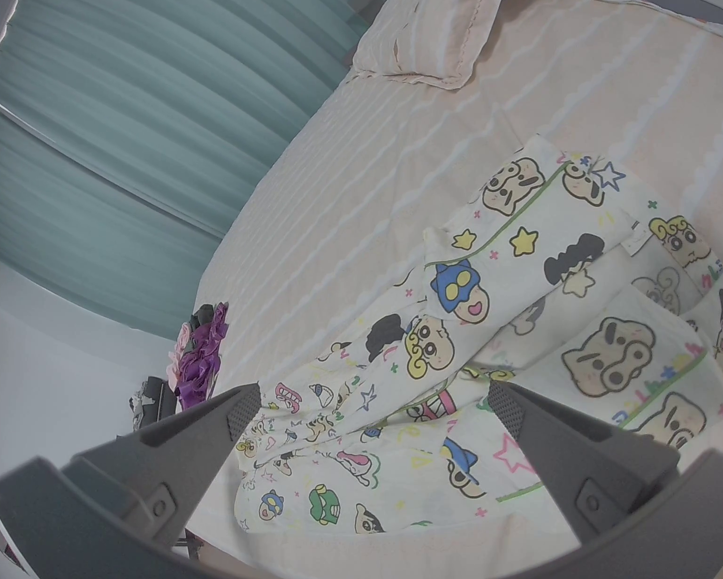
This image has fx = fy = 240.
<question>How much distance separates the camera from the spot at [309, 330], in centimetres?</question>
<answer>34.7 centimetres</answer>
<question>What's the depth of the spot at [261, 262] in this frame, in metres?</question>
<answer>0.614 metres</answer>
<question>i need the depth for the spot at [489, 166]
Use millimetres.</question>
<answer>213 millimetres</answer>
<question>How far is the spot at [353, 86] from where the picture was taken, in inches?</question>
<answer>26.0 inches</answer>
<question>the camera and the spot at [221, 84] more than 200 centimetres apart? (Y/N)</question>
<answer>N</answer>
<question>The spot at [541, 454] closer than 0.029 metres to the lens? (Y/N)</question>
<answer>N</answer>
